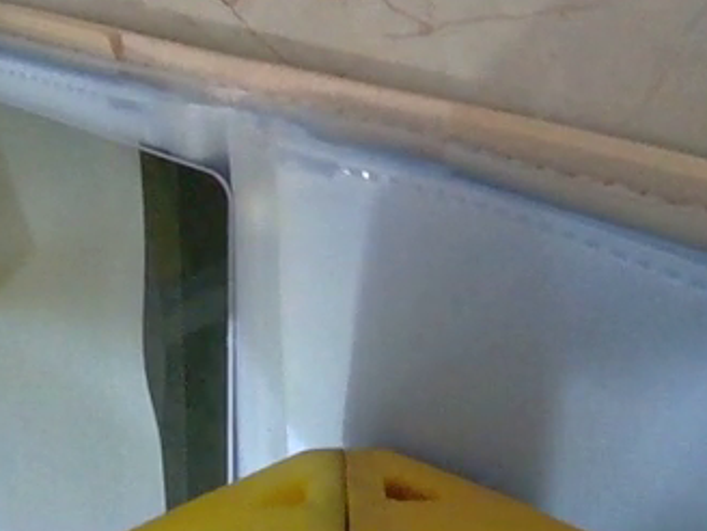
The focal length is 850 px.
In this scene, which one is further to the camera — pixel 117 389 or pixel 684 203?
pixel 117 389

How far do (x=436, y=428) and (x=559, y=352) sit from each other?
0.058 ft

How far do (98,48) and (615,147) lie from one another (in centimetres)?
6.6

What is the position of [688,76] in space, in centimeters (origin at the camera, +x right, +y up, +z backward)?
(2.6, 1.5, -6.6)

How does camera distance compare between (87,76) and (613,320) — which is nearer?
(613,320)

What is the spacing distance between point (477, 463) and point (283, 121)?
4.0cm

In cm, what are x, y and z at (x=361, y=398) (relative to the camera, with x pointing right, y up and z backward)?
(0.1, -1.4, -9.5)

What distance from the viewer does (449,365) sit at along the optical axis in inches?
3.40

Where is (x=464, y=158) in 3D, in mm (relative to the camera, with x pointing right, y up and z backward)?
(11, 10, -80)

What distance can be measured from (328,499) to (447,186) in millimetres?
31

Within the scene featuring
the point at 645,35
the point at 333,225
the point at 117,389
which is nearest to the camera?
the point at 645,35

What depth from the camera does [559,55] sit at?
7.1 cm

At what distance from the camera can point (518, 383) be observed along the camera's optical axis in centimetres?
8.2

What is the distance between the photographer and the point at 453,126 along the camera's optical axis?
8.0cm

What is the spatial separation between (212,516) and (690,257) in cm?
4.7

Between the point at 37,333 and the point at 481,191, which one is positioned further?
the point at 37,333

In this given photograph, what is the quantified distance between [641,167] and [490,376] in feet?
0.083

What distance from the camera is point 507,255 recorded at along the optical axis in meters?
0.078

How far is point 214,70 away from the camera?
0.307 ft

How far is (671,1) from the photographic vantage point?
0.211 feet

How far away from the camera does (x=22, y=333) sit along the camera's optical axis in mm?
132

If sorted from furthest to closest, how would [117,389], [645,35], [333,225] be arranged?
[117,389] → [333,225] → [645,35]

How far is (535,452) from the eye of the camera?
8.4cm
